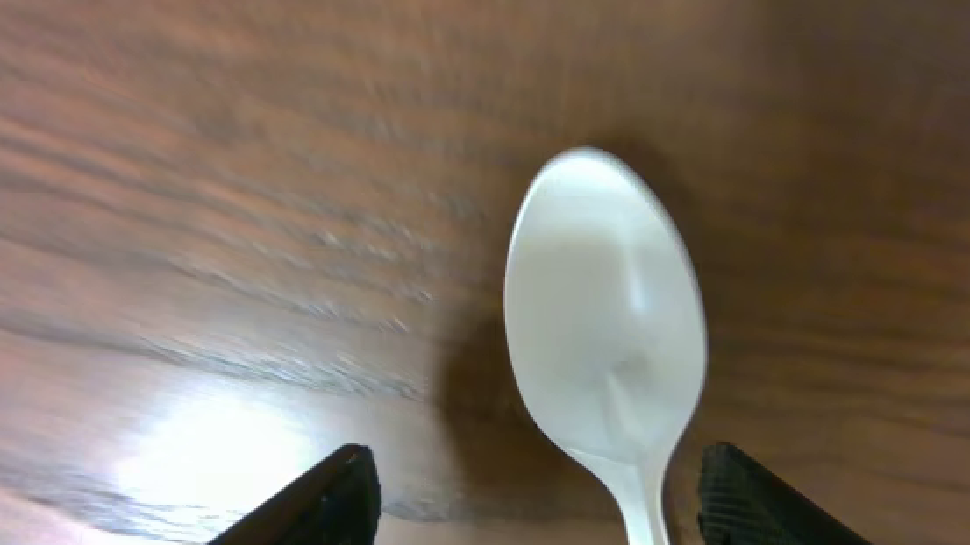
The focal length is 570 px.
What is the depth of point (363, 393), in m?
0.118
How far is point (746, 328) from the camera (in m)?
0.121
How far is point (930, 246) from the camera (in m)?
0.121
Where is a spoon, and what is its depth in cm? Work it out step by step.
Position in the image: (606, 312)
Edges: (516, 374), (704, 374)
Apparent span = 704 - 516 = 188 px
Real span ≈ 3.8 cm
Distance from the camera = focal length · real span / apparent span = 570 · 3.8 / 188 = 11.5 cm
